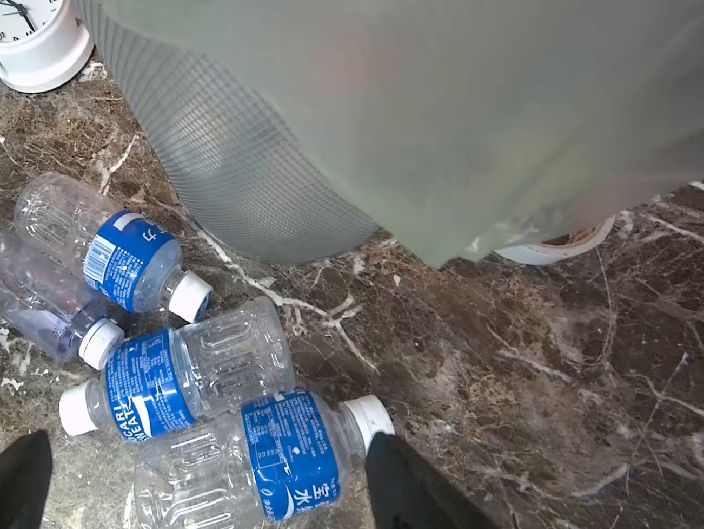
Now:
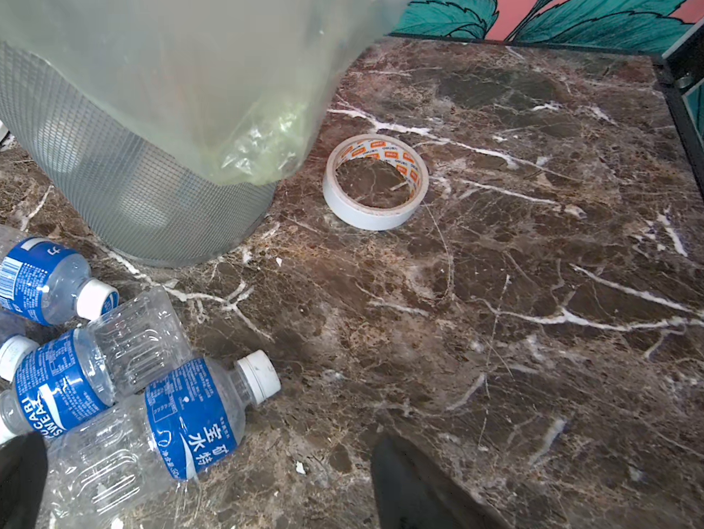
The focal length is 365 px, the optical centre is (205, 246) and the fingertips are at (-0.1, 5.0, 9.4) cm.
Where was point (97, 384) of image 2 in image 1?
[192, 402]
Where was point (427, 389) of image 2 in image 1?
[552, 467]
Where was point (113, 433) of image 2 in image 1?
[208, 463]
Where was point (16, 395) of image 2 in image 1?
[105, 391]
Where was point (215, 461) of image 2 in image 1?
[312, 510]
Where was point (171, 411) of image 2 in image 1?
[278, 460]
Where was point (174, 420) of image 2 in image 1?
[281, 470]
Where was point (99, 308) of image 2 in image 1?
[195, 311]
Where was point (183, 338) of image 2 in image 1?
[288, 367]
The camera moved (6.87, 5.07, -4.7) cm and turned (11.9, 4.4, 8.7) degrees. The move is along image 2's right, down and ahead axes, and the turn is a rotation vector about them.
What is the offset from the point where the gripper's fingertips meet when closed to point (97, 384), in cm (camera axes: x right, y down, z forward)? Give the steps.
Match in image 1: (192, 402)
Lens distortion: small
Corrected for the turn = (192, 402) rotated by (-11.9, -4.4, -8.7) degrees = (194, 505)
Parallax in y = 505 - 384 = 121 px
Pixels from centre = 505 - 246 = 259 px
Depth = (focal length * move down - pixels from centre * move ahead) / parallax = (365 * 5.07 - 259 * (-4.7)) / 121 = (1850.55 - (-1217.3)) / 121 = 3067.85 / 121 = 25.4 cm
Right of the camera ≈ -7.5 cm
Down from the camera ≈ 9.0 cm
From the fingertips = (right, down, depth) - fingertips = (-7.5, 9.0, 25.4) - (-0.1, 5.0, 9.4) = (-7.4, 4.0, 16.0) cm
Would the fingertips close on that exact spot? no
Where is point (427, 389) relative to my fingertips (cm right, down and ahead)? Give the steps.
Match in image 1: (552, 467)
Lens distortion: small
Corrected for the turn = (552, 467) rotated by (-11.9, -4.4, -8.7) degrees = (582, 502)
Parallax in x = 582 - 427 = 155 px
Pixels from centre = 582 - 205 = 377 px
Depth = (focal length * move right - pixels from centre * move ahead) / parallax = (365 * 6.87 - 377 * (-4.7)) / 155 = (2507.55 - (-1771.9)) / 155 = 4279.45 / 155 = 27.6 cm
Right of the camera ≈ 16.8 cm
Down from the camera ≈ 10.1 cm
From the fingertips = (right, down, depth) - fingertips = (16.8, 10.1, 27.6) - (-0.1, 5.0, 9.4) = (16.9, 5.1, 18.2) cm
Would the fingertips close on that exact spot? no
